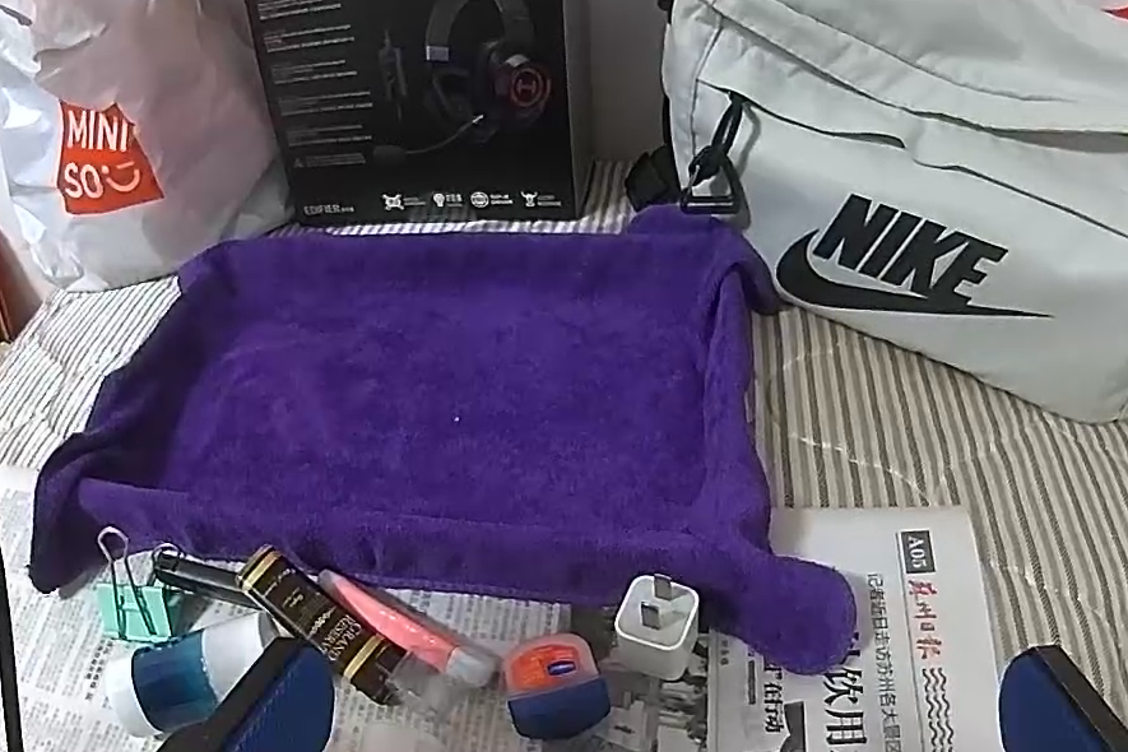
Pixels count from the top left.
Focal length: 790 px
Q1. If the pink tube were mistakenly moved to exactly where the white charger plug is, would it shift to the right or left?
A1. right

Q2. Would a block dropped immediately to the image-left of the pink tube crowd the space between the pink tube and the white charger plug?
A2. no

